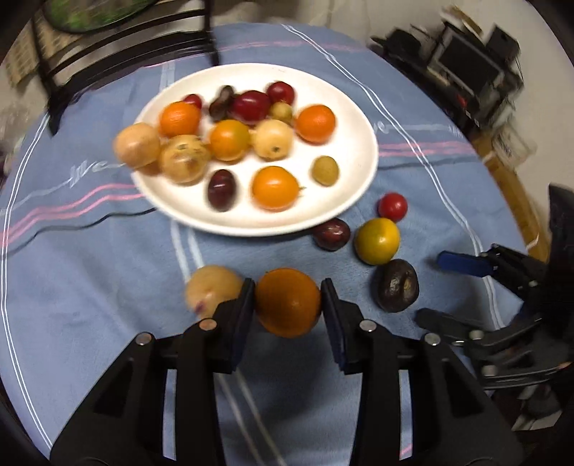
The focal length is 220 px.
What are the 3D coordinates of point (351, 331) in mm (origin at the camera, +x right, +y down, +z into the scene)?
(25, 41, 77)

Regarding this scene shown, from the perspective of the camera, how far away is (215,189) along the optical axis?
0.156 metres

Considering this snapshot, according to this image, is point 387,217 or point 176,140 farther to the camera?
point 387,217

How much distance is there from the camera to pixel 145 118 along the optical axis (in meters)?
0.178

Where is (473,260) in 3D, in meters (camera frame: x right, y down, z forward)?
(0.164, 0.030, 0.141)

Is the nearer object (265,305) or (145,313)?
(265,305)

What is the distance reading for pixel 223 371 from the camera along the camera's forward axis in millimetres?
65

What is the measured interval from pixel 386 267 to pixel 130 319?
207mm

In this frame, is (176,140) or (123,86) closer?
(176,140)

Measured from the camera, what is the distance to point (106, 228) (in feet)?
0.502

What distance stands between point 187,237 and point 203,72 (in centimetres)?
21.9

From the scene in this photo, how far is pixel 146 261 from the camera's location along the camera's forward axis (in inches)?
5.99

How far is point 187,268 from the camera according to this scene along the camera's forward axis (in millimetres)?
158

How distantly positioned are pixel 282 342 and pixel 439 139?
378mm

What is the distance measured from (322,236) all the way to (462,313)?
190 mm

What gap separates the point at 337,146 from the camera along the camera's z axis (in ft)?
0.753

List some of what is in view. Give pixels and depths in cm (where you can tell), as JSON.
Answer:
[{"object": "black chair", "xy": [128, 61]}, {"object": "white plate", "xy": [362, 154], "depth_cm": 21.0}, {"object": "tan fruit", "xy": [212, 290], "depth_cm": 13.0}]

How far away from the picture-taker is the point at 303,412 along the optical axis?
12.0 cm
